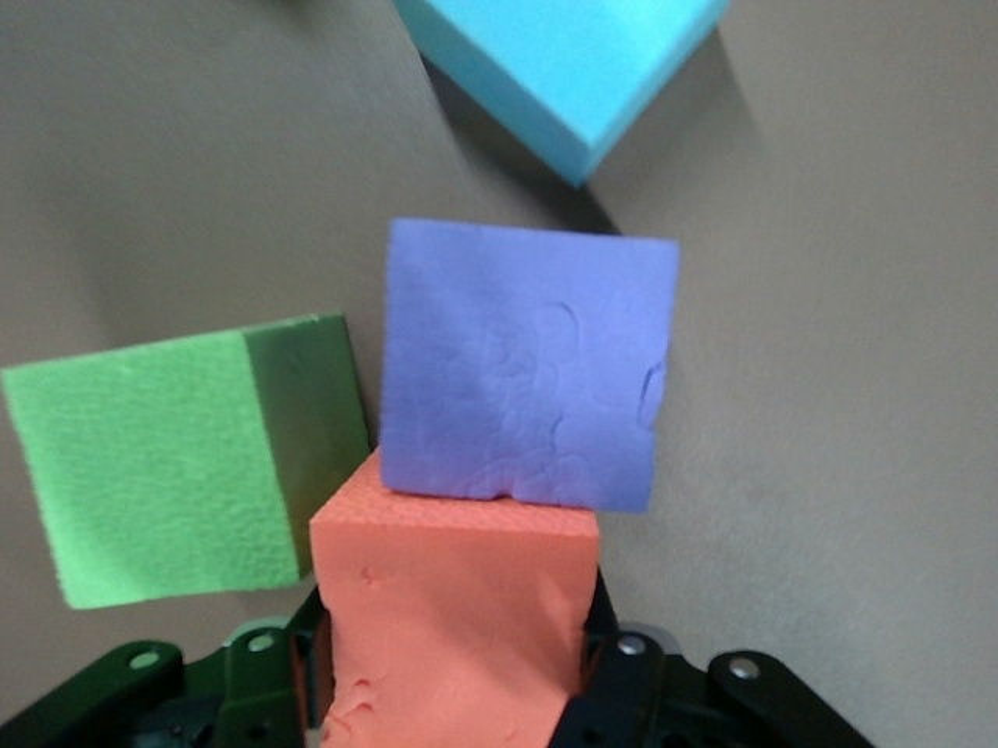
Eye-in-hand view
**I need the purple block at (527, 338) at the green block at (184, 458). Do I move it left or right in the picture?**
Left

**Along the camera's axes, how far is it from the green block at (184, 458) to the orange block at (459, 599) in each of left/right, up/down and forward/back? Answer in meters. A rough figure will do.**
Right: 0.06 m, down: 0.03 m, back: 0.00 m

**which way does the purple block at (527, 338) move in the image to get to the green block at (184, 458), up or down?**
Down

